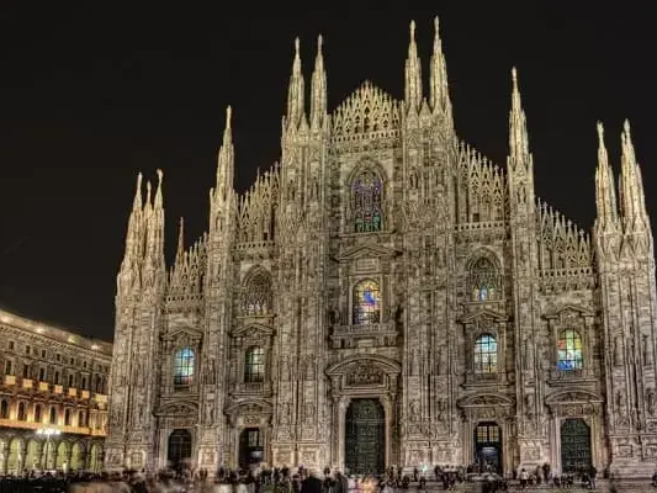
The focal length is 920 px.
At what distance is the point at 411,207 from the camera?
54831mm

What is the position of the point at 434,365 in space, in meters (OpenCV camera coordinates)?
(6.00, 6.74, 52.06)

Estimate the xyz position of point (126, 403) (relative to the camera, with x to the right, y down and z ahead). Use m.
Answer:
(-12.71, 9.88, 58.13)

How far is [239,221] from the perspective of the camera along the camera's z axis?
59.9 m

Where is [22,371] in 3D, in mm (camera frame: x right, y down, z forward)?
(-26163, 10709, 79262)

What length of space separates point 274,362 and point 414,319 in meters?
9.25

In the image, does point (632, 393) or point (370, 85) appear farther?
point (370, 85)

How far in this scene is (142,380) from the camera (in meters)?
58.2

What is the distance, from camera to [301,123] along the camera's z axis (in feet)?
194

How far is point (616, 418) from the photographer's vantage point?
4903cm

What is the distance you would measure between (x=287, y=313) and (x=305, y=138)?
1135cm

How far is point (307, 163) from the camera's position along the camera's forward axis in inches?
2291

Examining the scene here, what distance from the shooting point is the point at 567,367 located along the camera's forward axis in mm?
51190

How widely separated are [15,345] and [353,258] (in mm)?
36346

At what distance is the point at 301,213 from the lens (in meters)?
57.3

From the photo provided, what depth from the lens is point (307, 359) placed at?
5459cm

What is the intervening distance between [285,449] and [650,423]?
67.1 feet

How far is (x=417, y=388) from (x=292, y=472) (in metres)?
8.65

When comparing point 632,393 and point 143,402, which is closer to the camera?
point 632,393

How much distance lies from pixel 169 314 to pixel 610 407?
2787 centimetres
